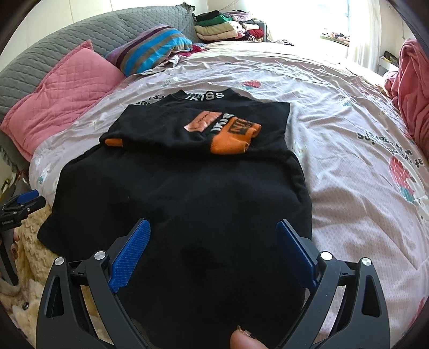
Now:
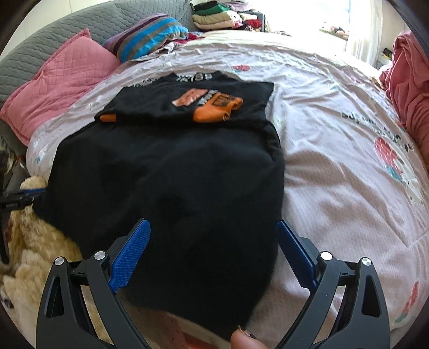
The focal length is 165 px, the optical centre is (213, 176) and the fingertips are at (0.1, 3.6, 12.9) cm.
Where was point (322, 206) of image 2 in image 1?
[346, 246]
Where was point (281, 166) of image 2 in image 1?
[308, 208]
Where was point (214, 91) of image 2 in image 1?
[230, 115]
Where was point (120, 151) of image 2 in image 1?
[129, 187]
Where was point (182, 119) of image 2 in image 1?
[197, 149]
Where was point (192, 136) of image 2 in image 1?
[210, 171]
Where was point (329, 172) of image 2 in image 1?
[352, 208]
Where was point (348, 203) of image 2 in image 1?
[369, 239]
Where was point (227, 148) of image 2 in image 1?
[251, 188]
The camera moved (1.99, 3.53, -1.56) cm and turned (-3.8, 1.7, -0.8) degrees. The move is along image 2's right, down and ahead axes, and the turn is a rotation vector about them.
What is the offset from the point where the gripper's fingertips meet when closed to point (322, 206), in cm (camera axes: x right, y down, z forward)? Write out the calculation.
In image 1: (346, 246)
Lens distortion: too large to triangulate
Depth ≈ 14.5 cm
Right of the camera ≈ 11.6 cm
Down from the camera ≈ 3.2 cm
From the fingertips = (right, down, depth) − fingertips = (11.6, 3.2, 14.5) − (0.1, 3.6, 12.9) = (11.5, -0.4, 1.6) cm
If I closed now, would that point be between the fingertips? no
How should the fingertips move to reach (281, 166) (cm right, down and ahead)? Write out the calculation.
In image 1: (308, 208)
Lens distortion: too large to triangulate
Depth ≈ 17.0 cm
Right of the camera ≈ 7.5 cm
Down from the camera ≈ -1.1 cm
From the fingertips = (right, down, depth) − fingertips = (7.5, -1.1, 17.0) − (0.1, 3.6, 12.9) = (7.4, -4.7, 4.1) cm
If I closed now, would that point be between the fingertips? no
